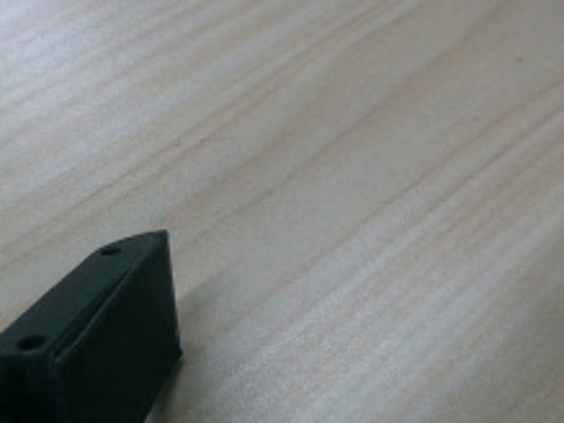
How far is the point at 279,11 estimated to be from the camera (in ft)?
0.49

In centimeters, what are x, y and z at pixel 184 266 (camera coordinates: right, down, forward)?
(-1.9, 1.1, 11.4)

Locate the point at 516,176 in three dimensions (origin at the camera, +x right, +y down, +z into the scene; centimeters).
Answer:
(5.2, -0.8, 11.8)

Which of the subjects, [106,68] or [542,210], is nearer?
[542,210]

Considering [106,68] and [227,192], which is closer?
[227,192]

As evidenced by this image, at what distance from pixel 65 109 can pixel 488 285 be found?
103mm

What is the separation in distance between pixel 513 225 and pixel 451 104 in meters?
0.03

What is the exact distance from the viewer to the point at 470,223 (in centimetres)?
11.3

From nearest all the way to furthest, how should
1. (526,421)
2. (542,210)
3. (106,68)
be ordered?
(526,421), (542,210), (106,68)

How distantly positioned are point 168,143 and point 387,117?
0.05 metres

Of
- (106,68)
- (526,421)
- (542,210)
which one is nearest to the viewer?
(526,421)

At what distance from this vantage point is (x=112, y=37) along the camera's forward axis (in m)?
0.15

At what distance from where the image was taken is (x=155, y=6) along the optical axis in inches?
6.05

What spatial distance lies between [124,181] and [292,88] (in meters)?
0.04

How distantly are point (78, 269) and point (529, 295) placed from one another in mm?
80

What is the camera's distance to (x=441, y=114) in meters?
0.13

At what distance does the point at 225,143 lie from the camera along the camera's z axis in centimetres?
12.9

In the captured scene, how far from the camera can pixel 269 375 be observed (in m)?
0.10

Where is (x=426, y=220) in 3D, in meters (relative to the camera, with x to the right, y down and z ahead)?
(0.030, 0.002, 0.114)

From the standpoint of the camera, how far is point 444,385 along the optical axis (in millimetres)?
97

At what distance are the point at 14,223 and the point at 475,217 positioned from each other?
0.315 feet

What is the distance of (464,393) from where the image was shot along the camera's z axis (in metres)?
0.10

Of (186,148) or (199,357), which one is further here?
(186,148)
